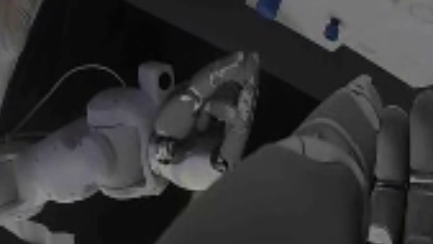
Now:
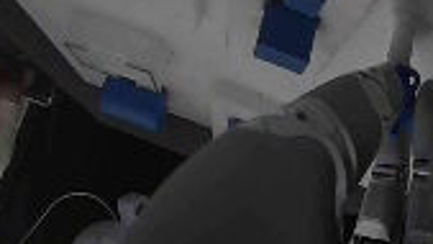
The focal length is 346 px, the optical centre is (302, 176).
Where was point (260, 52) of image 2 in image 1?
out of view
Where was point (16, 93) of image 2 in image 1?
out of view
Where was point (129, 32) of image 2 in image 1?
out of view
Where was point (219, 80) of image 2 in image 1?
out of view
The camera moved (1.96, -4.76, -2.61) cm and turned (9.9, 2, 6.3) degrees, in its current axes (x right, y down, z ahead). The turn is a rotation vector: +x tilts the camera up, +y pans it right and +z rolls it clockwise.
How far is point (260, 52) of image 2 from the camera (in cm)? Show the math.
In image 1: out of view, so can't triangulate
Depth by eye ≈ 13.1 cm
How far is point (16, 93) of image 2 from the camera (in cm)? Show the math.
In image 1: out of view, so can't triangulate
Depth by eye ≈ 106.4 cm
